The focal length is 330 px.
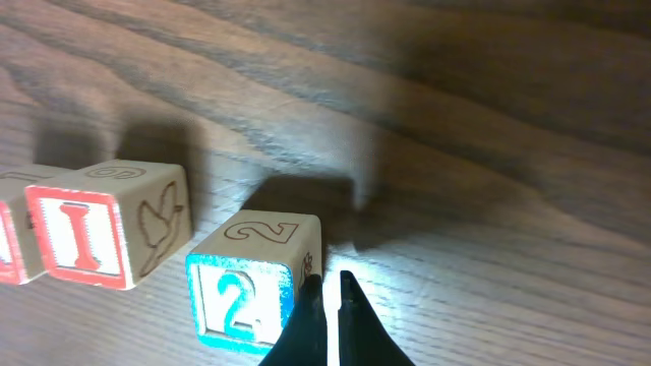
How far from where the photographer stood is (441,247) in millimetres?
101

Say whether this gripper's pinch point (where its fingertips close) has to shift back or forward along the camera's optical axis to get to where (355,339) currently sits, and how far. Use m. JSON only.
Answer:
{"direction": "back", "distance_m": 0.035}

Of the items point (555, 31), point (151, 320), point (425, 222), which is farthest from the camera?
point (151, 320)

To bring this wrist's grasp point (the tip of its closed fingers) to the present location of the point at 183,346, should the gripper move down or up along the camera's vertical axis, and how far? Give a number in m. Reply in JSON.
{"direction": "down", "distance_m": 0.035}

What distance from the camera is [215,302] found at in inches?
3.52

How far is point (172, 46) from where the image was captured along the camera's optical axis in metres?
0.101

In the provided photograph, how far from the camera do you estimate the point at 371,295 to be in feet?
0.366

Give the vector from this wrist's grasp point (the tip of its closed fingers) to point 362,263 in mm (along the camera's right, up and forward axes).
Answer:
(14, 8, 14)

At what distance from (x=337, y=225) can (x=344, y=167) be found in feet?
0.064

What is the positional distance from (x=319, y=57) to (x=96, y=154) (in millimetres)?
90

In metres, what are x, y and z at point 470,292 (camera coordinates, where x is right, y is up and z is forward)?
(0.047, -0.035, 0.104)

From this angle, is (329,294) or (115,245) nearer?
(115,245)

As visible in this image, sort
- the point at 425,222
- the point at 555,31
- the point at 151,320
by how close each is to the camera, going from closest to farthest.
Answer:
the point at 555,31
the point at 425,222
the point at 151,320

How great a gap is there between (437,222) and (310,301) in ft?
0.155

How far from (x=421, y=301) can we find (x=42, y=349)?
18.4 centimetres

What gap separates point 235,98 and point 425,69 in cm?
5.6

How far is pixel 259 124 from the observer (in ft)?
0.336

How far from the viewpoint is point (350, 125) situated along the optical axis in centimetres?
9.7

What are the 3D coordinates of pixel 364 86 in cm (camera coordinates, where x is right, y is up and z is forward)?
(1.2, 2.7, 9.3)

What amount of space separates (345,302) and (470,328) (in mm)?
58

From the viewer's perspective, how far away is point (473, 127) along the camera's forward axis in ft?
0.293

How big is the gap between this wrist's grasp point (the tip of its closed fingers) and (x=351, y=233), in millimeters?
24

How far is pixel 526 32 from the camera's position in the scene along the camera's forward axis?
3.17 inches

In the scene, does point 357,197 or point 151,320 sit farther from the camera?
point 151,320

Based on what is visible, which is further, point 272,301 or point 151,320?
point 151,320

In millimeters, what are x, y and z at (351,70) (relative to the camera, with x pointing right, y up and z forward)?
(8, 31, 92)

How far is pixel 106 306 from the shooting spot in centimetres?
14.2
